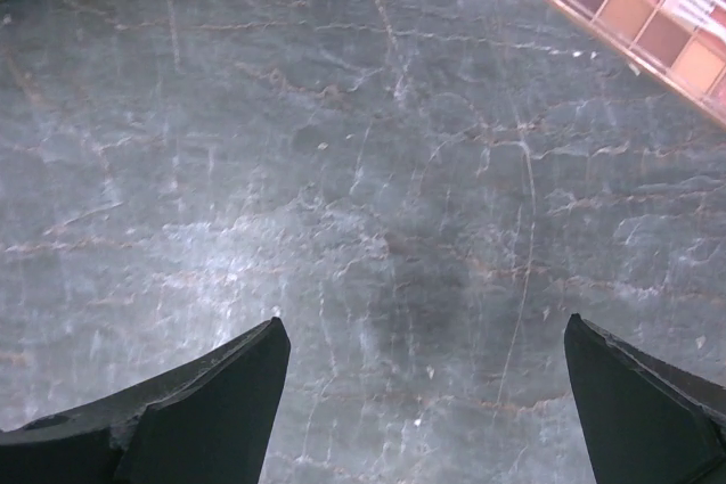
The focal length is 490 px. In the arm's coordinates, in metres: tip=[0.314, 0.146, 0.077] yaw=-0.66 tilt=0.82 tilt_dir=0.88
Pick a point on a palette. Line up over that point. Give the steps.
Palette: pixel (698, 46)
Spot straight below the gripper: (421, 302)
Gap right in the picture ≈ 0.114 m
Gap up in the picture ≈ 0.107 m
Picture right, in the arm's axes = (cos(yaw), sin(yaw)) = (cos(-0.66), sin(-0.66)) = (0.790, -0.613)
Picture up, in the arm's axes = (-sin(yaw), cos(yaw)) = (0.613, 0.790)
Move = gap right × picture right + gap up × picture up = 0.114 × (0.790, -0.613) + 0.107 × (0.613, 0.790) = (0.156, 0.015) m
Target = tip + move = (0.314, 0.146) + (0.156, 0.015) = (0.470, 0.161) m
Distance to move = √(0.156² + 0.015²) = 0.157 m
Lined up before moving (within 0.02 m)? 0.157 ≥ 0.02, so no
